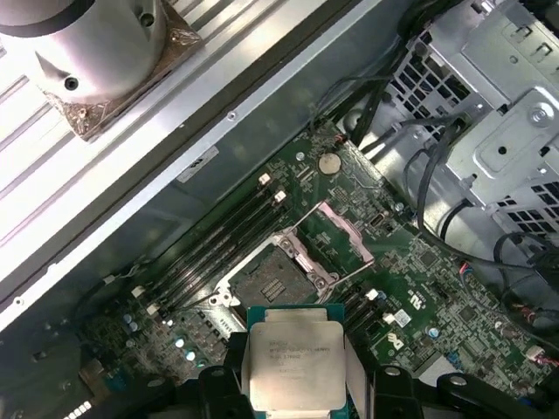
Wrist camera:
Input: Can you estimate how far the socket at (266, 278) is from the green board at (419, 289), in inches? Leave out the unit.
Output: 5.4
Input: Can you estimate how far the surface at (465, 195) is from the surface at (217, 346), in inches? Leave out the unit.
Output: 9.2
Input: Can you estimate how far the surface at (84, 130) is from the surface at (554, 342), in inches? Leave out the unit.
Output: 18.7
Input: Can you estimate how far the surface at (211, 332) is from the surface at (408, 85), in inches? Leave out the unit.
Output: 10.8
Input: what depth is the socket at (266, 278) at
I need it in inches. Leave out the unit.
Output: 12.1
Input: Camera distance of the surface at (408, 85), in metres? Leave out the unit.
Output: 0.300
